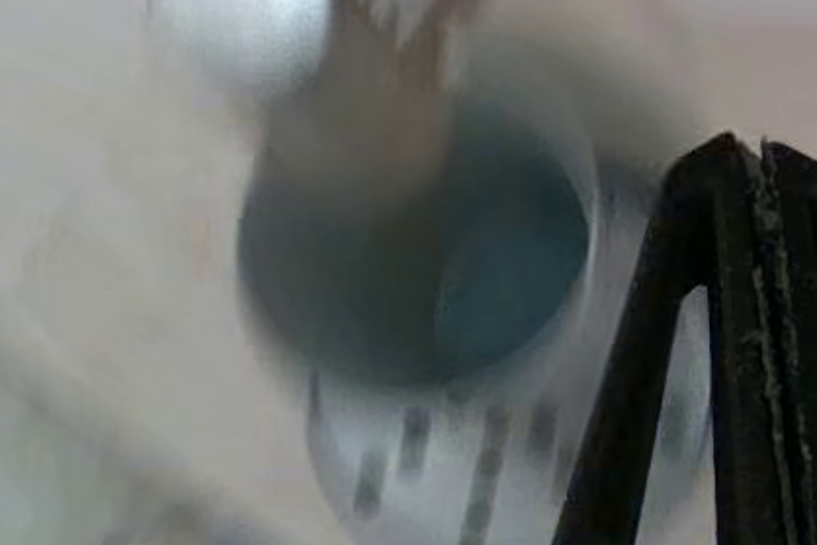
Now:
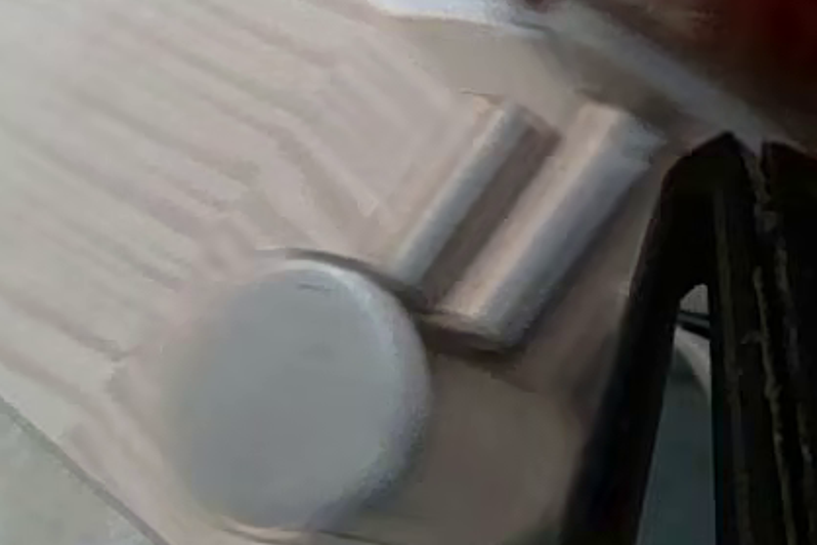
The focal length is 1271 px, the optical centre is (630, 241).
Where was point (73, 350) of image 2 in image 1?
out of view
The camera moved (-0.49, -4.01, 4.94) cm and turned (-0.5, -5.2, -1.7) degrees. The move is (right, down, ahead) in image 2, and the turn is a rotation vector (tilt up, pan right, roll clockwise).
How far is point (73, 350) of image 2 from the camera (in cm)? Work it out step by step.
Match in image 1: out of view, so can't triangulate
Estimated depth ≈ 40.5 cm
